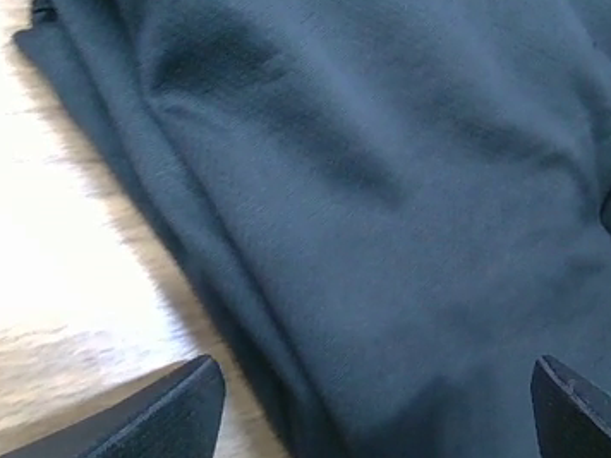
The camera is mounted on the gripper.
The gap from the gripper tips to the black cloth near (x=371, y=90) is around 66 millimetres.
